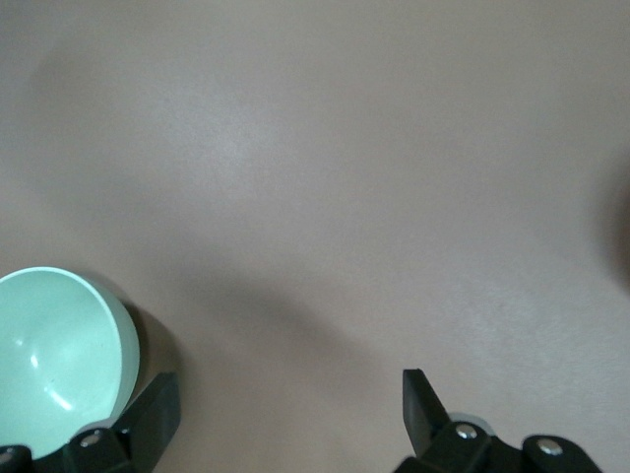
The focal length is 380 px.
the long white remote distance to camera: not in this picture
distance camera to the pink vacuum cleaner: can't see any pink vacuum cleaner
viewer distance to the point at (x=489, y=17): 11.8 in
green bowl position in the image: (x=54, y=360)
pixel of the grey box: no grey box in this image
